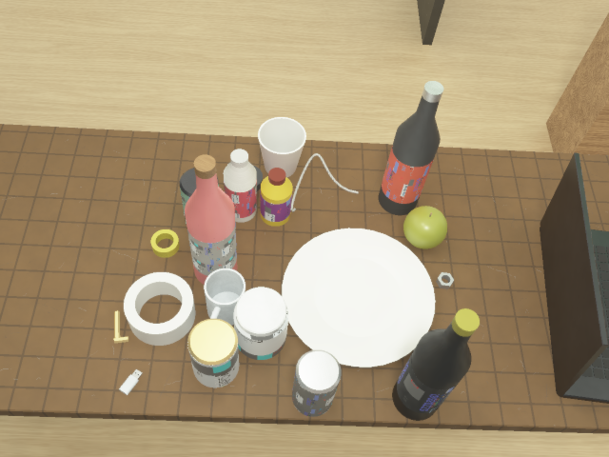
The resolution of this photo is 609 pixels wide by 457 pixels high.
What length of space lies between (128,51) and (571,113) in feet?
5.278

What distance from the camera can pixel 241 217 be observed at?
1.182 m

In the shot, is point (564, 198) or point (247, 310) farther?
point (564, 198)

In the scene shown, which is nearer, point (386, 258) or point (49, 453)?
point (386, 258)

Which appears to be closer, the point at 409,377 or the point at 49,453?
the point at 409,377

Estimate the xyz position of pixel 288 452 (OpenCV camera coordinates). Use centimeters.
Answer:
(-4.1, 58.6, 167.9)

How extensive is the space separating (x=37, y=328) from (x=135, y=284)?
177 millimetres

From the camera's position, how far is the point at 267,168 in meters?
1.240

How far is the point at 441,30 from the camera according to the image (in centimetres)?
260.7

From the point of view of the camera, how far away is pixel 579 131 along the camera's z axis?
2103mm

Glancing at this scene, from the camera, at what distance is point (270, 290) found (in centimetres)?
100.4

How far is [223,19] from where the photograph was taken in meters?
2.557

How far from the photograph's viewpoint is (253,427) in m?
1.708

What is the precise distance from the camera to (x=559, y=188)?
1.119m

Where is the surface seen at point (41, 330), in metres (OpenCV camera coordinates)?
(-0.433, 0.168, 1.057)

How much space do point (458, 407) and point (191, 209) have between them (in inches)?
20.78
